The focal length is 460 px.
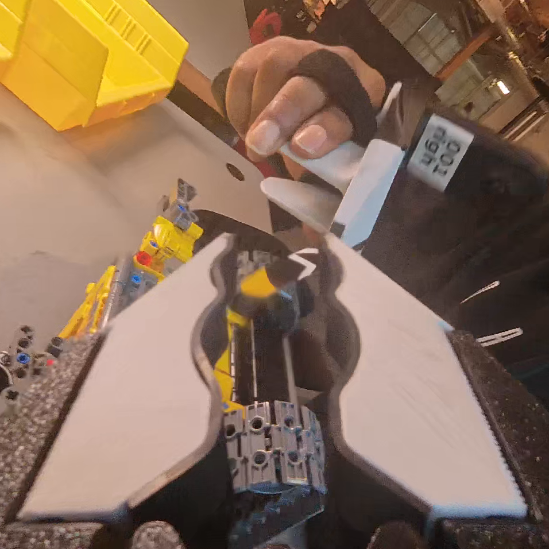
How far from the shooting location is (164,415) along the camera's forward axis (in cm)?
7.7

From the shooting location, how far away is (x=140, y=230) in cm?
44.8

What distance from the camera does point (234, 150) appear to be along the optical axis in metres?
0.826

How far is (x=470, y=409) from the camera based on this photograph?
0.077 m

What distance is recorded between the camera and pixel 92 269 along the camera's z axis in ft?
1.210

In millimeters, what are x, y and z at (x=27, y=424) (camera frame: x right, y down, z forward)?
(-40, 25, 76)

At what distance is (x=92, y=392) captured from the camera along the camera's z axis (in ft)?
0.267

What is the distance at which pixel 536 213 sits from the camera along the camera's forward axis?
40.2 centimetres

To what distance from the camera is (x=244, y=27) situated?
1.199 meters

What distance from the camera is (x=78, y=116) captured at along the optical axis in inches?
17.37
